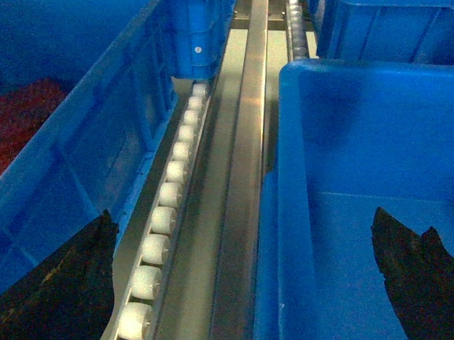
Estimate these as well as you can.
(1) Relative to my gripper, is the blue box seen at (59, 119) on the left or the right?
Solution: Easy: left.
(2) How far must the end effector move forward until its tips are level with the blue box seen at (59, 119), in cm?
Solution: 12.4 centimetres more.
